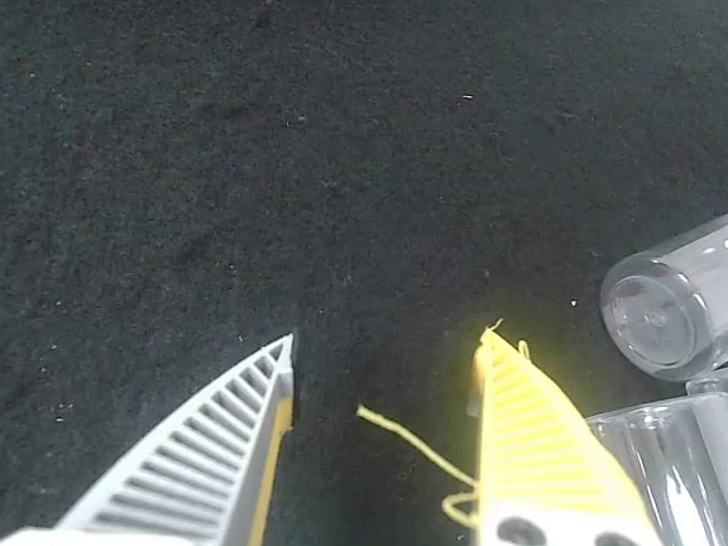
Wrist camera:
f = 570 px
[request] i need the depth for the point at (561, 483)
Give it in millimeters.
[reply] It's 91 millimeters away.
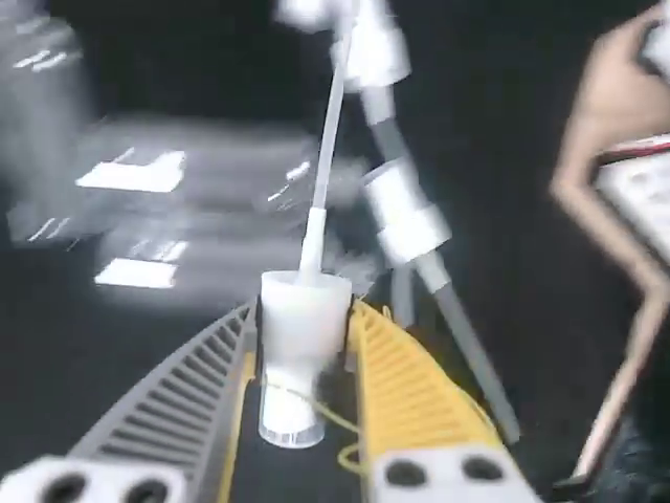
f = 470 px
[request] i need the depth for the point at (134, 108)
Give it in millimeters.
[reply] It's 242 millimeters away.
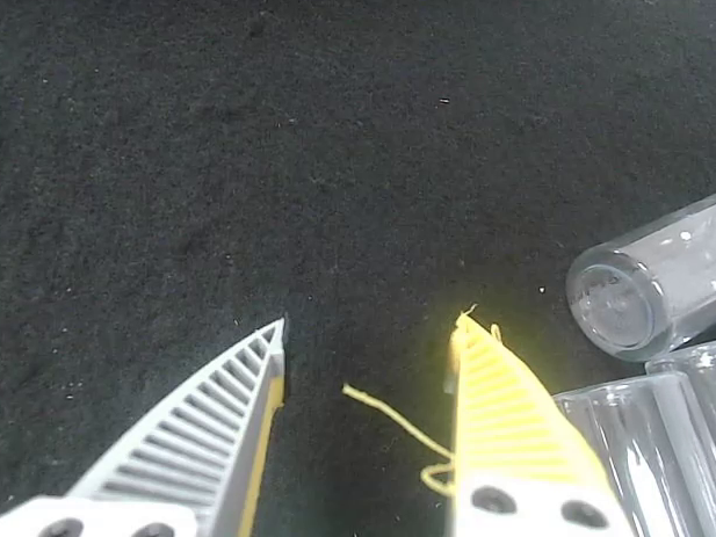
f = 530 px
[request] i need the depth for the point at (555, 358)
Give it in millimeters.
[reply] It's 192 millimeters away.
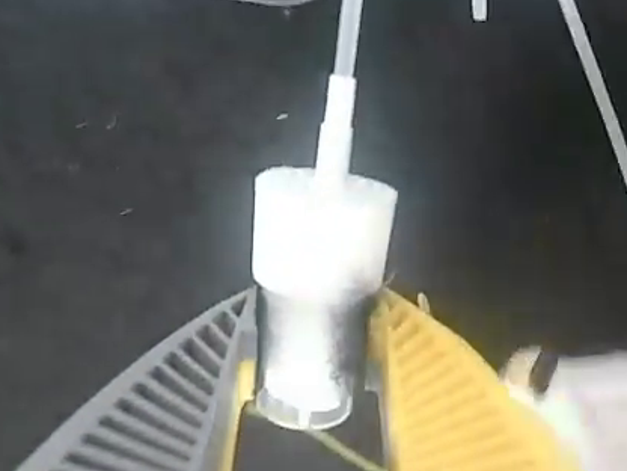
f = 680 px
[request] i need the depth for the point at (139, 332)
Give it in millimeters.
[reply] It's 231 millimeters away.
